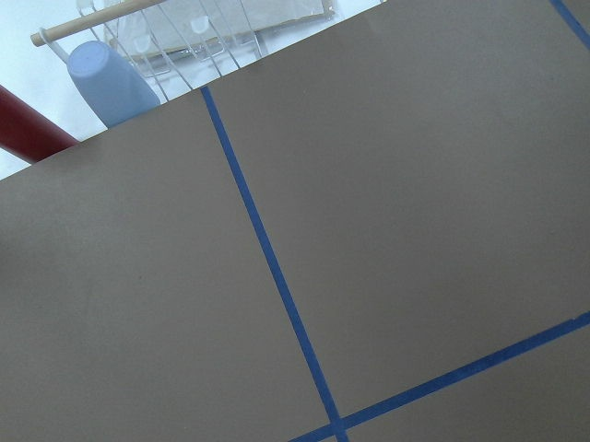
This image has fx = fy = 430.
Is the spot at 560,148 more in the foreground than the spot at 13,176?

Yep

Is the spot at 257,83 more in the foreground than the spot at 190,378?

Nope

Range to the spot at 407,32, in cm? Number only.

49.5

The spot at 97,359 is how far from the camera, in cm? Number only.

44.3

